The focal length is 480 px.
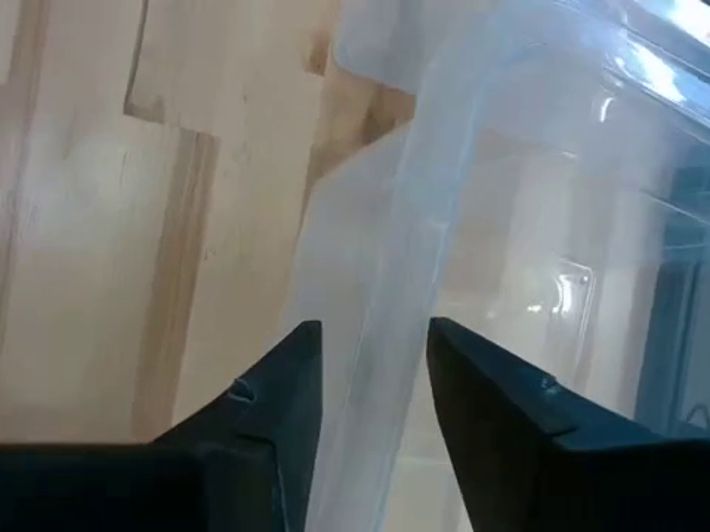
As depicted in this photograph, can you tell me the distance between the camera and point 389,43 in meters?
0.26

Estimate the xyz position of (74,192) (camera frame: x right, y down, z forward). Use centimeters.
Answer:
(-12.0, -3.1, 20.1)

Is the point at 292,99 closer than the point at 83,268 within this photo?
No

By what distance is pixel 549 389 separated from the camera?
0.07m

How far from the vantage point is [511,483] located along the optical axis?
75mm

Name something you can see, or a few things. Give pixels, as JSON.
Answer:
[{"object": "bin wall", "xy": [379, 340]}]

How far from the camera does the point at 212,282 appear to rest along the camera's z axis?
22.7 centimetres

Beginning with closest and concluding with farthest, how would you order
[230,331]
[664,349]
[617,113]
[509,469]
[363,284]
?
[509,469], [230,331], [363,284], [617,113], [664,349]

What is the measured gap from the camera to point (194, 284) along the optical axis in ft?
0.73

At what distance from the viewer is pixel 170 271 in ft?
0.72

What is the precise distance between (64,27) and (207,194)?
3.51 inches

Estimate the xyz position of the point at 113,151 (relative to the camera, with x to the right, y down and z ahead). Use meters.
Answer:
(-0.106, -0.050, 0.206)

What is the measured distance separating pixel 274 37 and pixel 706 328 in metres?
0.37

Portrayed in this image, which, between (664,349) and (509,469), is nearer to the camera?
(509,469)

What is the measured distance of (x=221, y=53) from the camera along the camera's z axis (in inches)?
8.73

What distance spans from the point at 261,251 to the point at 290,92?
80mm

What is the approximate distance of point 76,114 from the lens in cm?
19.9
